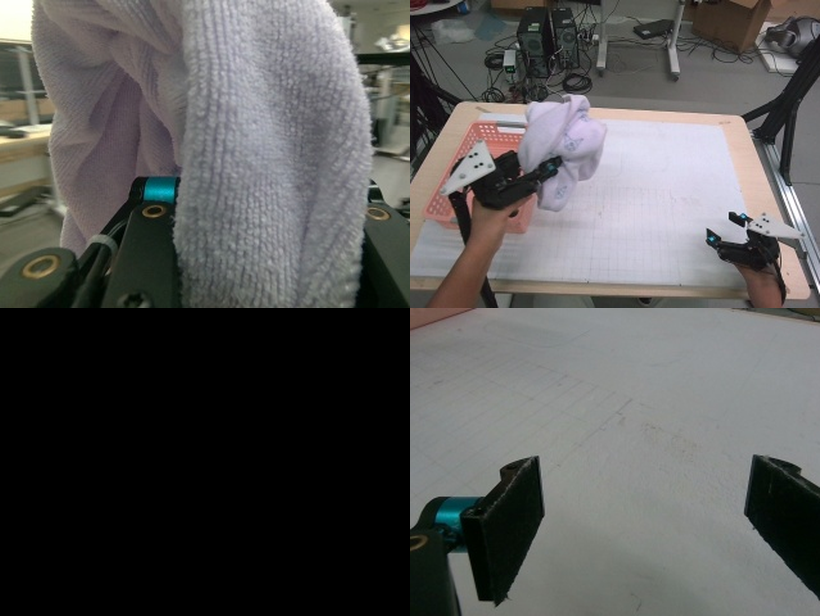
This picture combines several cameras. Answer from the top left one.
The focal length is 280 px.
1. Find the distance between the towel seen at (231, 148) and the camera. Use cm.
~6.0 centimeters.
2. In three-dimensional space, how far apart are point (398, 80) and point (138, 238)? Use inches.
~154.0 inches.
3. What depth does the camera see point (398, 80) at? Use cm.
~311.1 centimeters.
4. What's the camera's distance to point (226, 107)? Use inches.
~2.4 inches.
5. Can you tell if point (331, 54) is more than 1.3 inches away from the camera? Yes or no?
Yes.
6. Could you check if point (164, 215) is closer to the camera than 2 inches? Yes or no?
No.
